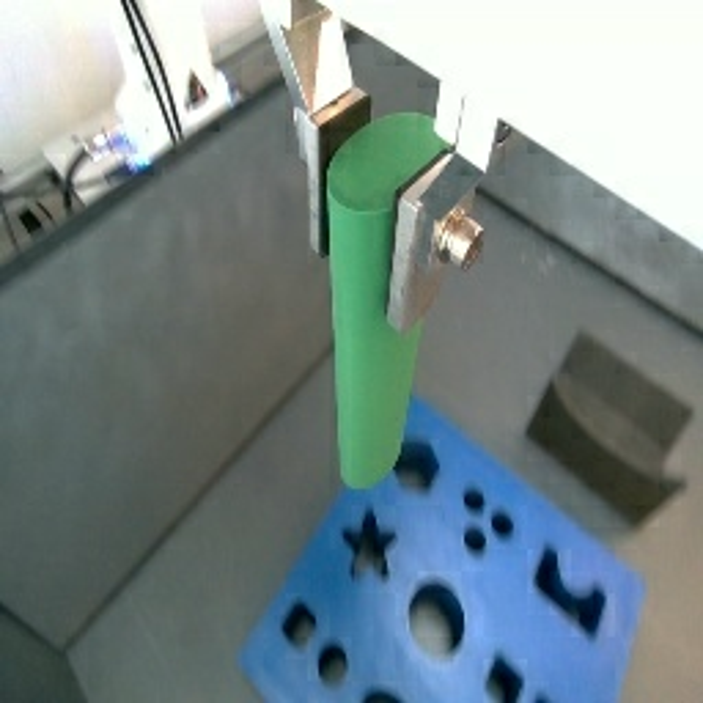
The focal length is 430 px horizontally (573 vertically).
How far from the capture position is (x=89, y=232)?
14.66 inches

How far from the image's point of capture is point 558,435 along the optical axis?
1.376 feet

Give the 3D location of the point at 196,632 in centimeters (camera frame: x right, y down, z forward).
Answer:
(-12.8, 18.2, 37.2)

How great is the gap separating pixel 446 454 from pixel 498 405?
0.114 m

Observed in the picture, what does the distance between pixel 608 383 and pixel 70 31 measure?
2.983ft

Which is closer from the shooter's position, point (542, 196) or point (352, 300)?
point (352, 300)

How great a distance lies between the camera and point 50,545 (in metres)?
0.357

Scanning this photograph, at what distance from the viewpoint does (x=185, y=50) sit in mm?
537

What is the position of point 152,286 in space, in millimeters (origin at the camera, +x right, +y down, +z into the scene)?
(-178, -47, 399)

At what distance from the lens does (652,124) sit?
0.062 metres

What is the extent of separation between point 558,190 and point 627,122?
0.583 meters

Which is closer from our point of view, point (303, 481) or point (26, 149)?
point (303, 481)

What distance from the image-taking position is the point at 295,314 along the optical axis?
0.478 meters

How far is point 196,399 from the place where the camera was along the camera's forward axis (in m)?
0.422

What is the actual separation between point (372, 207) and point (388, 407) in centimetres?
8.8

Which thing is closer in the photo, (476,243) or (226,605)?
(476,243)

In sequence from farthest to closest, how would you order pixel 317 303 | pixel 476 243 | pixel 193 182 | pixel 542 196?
1. pixel 542 196
2. pixel 317 303
3. pixel 193 182
4. pixel 476 243

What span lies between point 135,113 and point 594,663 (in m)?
0.670

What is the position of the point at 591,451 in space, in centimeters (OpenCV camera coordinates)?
(23.1, 6.8, 39.7)

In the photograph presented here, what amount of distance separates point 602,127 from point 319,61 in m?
0.081

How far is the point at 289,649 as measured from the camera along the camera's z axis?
0.320 meters

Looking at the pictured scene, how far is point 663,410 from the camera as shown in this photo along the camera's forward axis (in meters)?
0.432

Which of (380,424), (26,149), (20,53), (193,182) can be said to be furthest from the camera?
(26,149)
